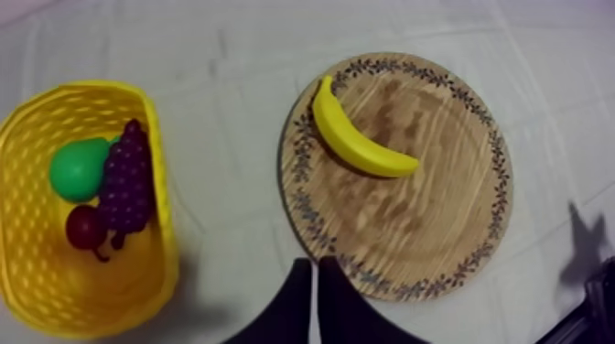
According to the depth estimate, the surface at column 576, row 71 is 485 mm from the camera.
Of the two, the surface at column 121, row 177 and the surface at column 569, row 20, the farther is the surface at column 569, row 20.
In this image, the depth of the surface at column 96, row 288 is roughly 309 mm.
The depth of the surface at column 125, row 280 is 318 mm.
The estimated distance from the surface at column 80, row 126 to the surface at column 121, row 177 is 86 mm.
